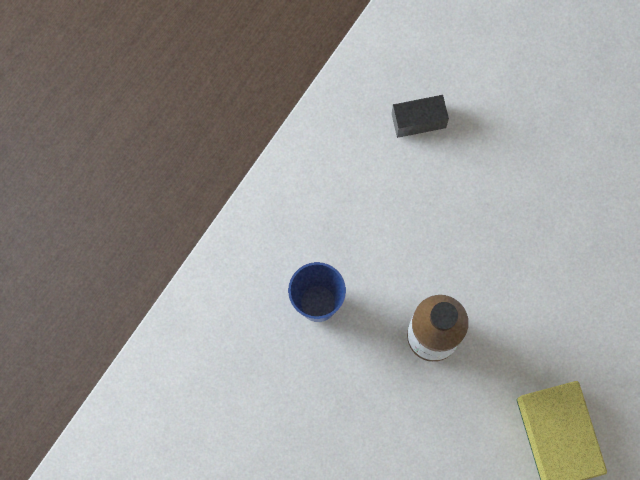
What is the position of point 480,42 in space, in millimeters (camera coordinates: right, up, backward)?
(208, 256, -1476)

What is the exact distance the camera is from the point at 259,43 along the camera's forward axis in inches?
85.75

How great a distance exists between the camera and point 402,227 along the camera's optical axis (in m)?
1.420

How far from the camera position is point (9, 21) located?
2.196 metres

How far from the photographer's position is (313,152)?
1444mm

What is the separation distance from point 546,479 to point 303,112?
1.778 ft

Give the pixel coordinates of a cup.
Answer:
(317, 291)

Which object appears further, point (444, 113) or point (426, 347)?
point (444, 113)

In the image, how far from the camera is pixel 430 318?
124.8 centimetres

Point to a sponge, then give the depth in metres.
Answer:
(561, 433), 1.327 metres

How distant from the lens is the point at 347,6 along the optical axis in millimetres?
2193

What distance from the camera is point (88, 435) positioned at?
1365mm

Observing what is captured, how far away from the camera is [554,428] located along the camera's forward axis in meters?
1.329

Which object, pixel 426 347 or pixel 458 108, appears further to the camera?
pixel 458 108

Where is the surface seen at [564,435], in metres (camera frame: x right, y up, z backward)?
(0.285, -0.228, -1.327)

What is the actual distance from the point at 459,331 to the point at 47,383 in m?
1.008

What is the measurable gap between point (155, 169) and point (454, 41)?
81.5 centimetres

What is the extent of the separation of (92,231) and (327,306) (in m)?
0.828
